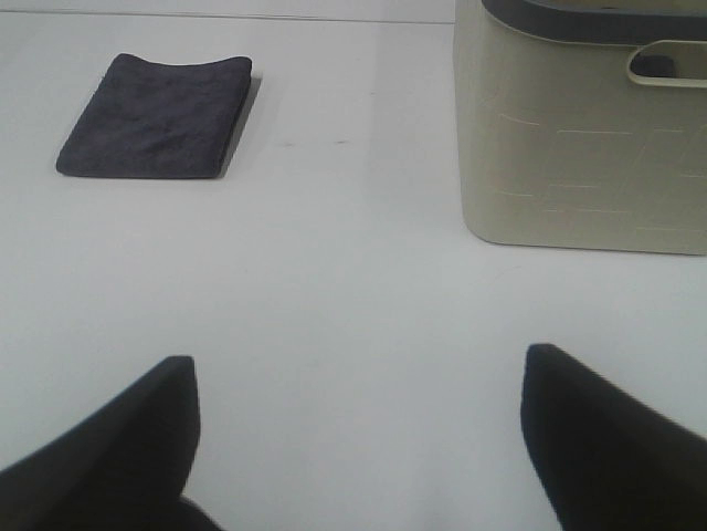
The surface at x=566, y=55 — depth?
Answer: About 0.320 m
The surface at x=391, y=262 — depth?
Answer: About 0.452 m
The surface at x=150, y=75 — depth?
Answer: About 0.593 m
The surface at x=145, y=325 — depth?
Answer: About 0.418 m
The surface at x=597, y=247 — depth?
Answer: About 0.449 m
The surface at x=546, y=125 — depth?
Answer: About 0.360 m
